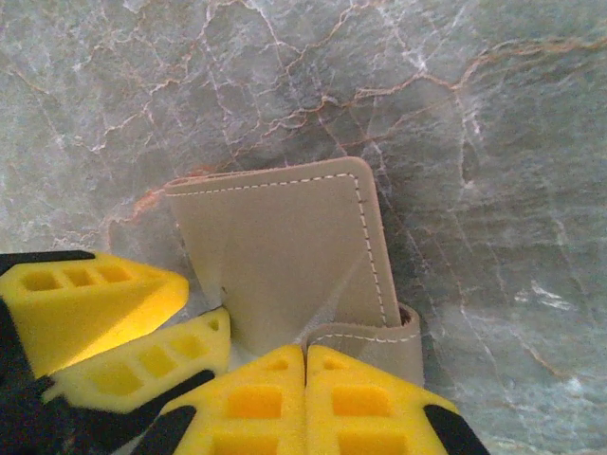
**how much further back is the point at 205,170 compared to the point at 574,354
Measure in cm. Format: JSON**
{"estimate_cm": 3.7}

**how much further back is the point at 258,284 compared to the point at 366,244
Measure in cm. Format: JSON**
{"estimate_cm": 3.0}

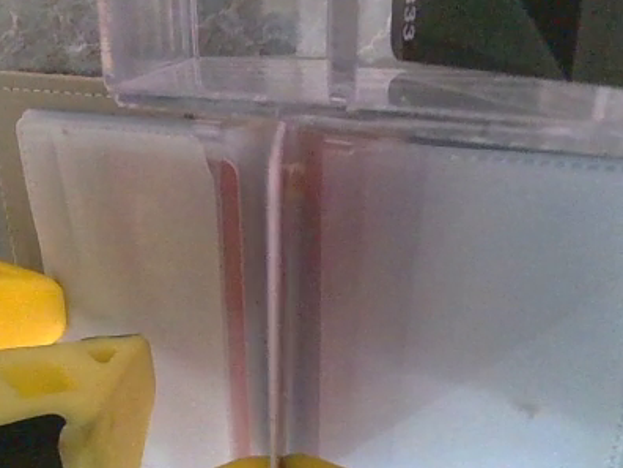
**how much further back is the point at 194,295 compared to the point at 541,360
Measure in cm. Format: JSON**
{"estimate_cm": 2.1}

